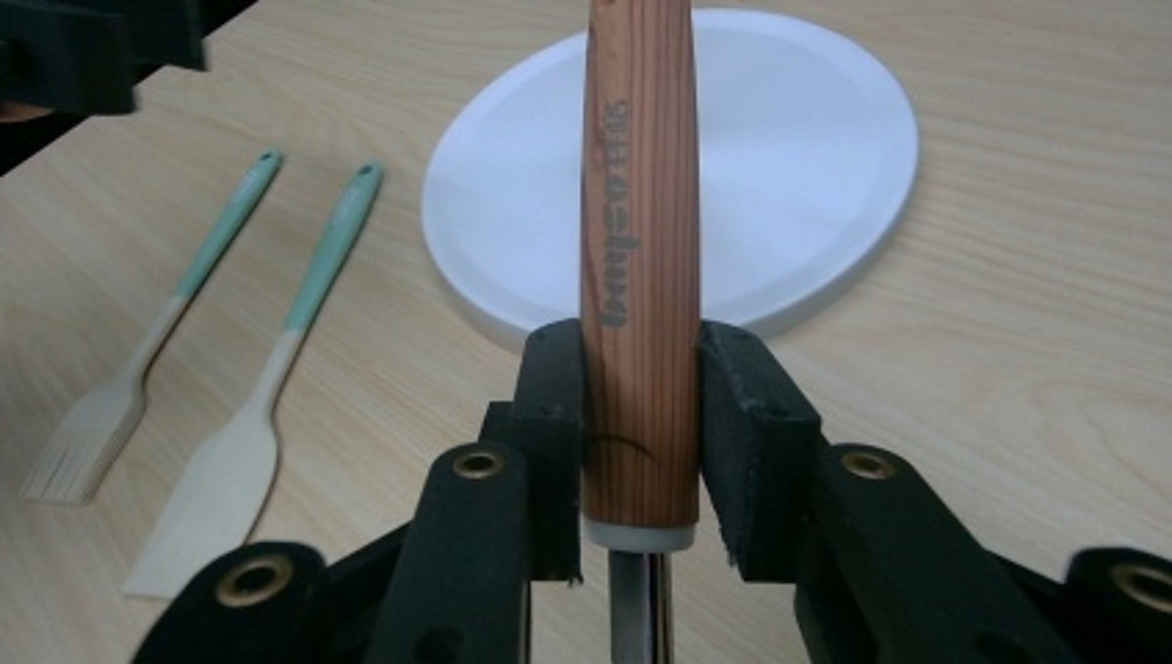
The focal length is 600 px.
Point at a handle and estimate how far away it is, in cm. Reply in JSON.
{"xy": [637, 208], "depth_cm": 8.8}
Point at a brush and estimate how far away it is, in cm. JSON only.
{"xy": [114, 410], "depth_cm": 24.6}
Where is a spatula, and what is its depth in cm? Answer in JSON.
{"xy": [261, 427], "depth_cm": 23.0}
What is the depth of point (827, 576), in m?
0.07
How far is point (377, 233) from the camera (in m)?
0.28
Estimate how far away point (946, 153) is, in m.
0.23
